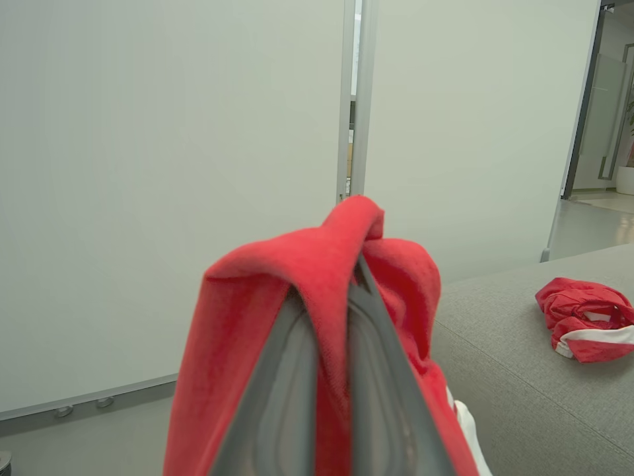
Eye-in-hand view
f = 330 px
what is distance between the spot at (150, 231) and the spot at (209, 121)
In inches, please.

10.3

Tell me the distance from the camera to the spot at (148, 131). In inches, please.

24.6

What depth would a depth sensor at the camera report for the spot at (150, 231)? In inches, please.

26.7

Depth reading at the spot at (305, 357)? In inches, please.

2.7

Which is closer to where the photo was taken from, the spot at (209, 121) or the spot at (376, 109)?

spot at (209, 121)

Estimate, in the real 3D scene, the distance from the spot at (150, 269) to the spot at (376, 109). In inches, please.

26.0

